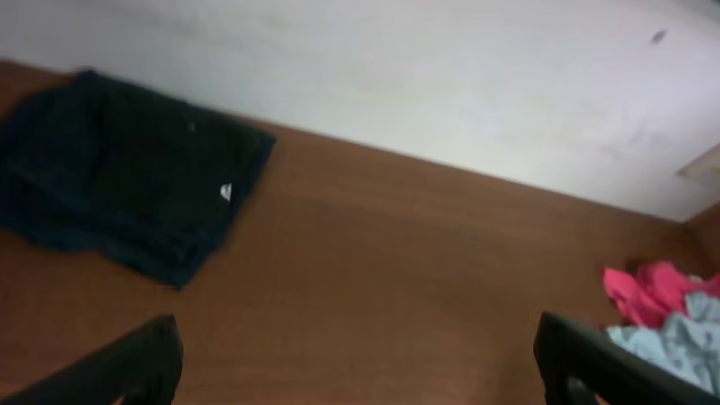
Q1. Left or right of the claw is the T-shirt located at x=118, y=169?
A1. Going by the photo, left.

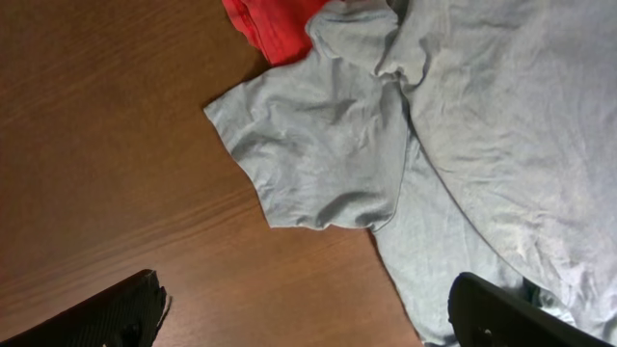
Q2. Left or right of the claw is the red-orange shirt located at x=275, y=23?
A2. Going by the photo, left.

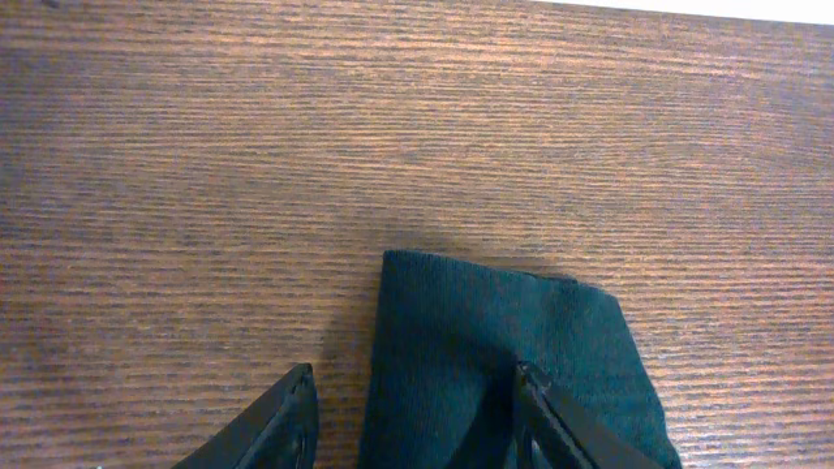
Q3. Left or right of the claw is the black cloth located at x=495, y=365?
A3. Going by the photo, right.

